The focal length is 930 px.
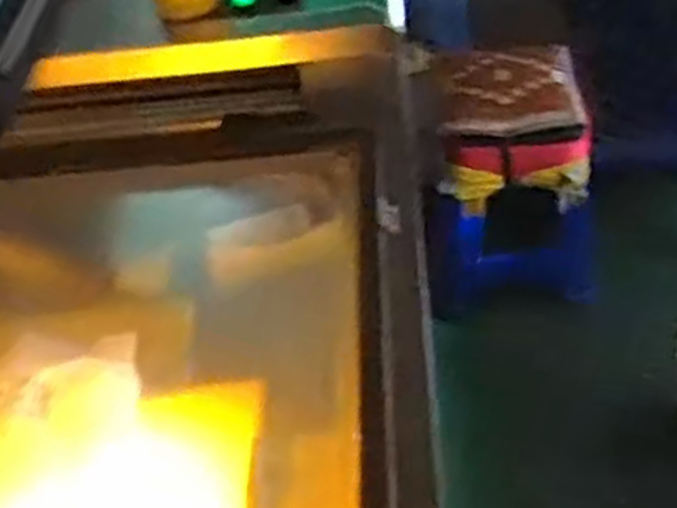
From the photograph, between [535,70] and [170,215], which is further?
[535,70]

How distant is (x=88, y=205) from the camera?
1.260 metres

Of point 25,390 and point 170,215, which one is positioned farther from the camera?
point 170,215

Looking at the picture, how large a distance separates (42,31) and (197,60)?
0.494 meters

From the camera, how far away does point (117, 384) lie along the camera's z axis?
1.061m

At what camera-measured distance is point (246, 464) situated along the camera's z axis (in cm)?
104.0

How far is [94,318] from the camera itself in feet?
3.781

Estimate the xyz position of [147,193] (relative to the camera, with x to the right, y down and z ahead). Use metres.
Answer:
(-0.252, -0.080, 1.240)

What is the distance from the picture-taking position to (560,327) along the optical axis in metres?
2.043

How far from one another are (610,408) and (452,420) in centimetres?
36.4

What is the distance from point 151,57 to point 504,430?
1178mm

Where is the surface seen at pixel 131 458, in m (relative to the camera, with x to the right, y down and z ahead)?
(-0.233, 0.231, 1.048)

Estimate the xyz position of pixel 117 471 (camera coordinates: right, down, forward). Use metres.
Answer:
(-0.249, 0.245, 1.047)

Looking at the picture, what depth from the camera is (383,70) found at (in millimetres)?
1225

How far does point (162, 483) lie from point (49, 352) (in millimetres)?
217

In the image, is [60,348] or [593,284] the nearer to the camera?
[60,348]

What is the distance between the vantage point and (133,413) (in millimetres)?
1051

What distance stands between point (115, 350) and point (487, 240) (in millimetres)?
1057

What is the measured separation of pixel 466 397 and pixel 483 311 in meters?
0.189

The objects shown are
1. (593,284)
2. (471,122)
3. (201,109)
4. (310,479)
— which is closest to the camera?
(310,479)

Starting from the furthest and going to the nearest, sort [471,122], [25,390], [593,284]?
[593,284]
[471,122]
[25,390]

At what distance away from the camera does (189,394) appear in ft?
3.580

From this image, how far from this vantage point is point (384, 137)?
1.294m
